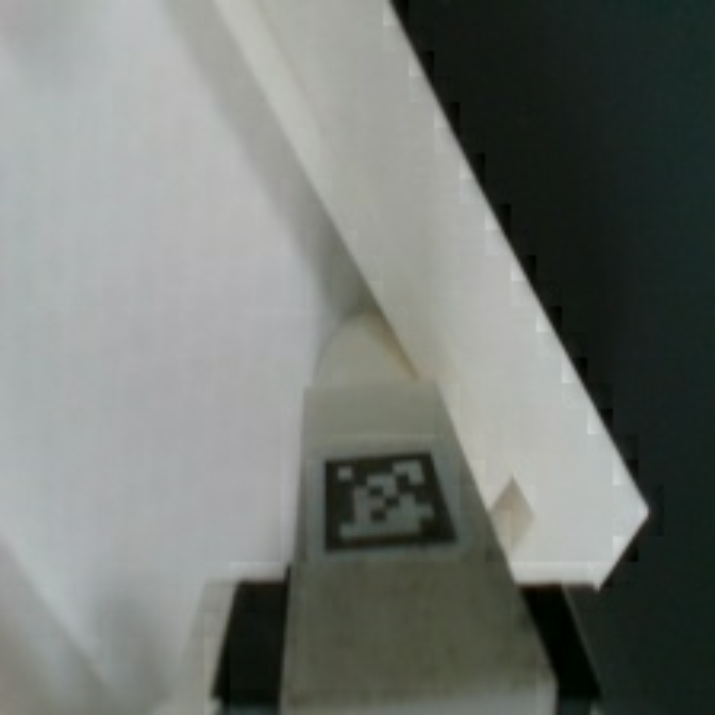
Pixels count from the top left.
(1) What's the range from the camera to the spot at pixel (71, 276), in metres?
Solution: 0.148 metres.
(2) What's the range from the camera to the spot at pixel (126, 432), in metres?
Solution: 0.155 metres.
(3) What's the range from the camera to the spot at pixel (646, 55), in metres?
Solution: 0.135 metres.
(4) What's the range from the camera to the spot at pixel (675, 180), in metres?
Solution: 0.139 metres.
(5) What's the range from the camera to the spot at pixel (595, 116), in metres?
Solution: 0.137 metres.
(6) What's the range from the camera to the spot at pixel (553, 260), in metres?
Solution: 0.144 metres.
